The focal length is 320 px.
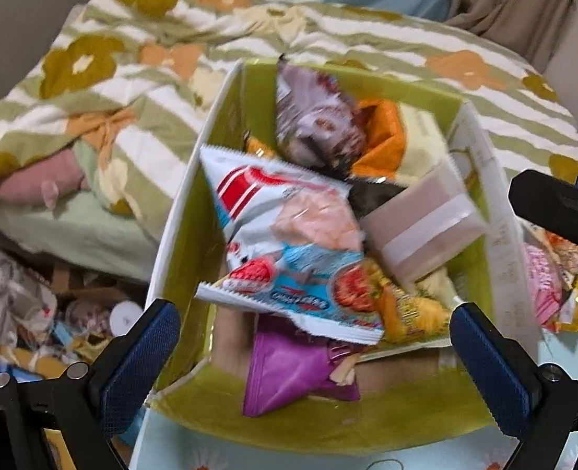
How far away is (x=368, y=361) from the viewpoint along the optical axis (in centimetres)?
27.0

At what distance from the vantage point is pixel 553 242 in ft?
0.91

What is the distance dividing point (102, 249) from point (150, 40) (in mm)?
643

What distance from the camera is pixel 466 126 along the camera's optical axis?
0.28m

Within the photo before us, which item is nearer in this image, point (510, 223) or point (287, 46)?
point (510, 223)

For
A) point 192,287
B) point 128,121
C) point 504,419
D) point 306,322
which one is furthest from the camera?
point 128,121

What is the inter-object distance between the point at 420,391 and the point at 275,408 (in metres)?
0.13

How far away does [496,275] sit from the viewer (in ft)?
0.73

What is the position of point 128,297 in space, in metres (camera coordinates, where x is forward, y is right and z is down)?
(0.856, -0.476, 0.189)

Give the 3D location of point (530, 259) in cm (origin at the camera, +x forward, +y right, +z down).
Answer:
(25.7, 24.1, 3.0)

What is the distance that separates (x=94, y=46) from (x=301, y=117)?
869 mm

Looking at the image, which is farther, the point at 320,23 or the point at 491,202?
the point at 320,23

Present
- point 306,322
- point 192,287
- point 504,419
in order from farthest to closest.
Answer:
1. point 192,287
2. point 306,322
3. point 504,419

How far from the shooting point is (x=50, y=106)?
1.729ft

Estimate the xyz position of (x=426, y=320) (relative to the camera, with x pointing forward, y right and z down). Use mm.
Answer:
(222, 102, 67)

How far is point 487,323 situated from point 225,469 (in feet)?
0.84

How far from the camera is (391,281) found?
0.24 metres

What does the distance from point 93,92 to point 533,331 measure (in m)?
0.83

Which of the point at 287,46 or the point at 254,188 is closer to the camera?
the point at 254,188

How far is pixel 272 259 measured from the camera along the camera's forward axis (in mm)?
157

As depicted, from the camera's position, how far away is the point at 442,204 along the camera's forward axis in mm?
219

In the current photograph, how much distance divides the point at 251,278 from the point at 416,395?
184 mm

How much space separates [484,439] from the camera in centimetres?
23.0
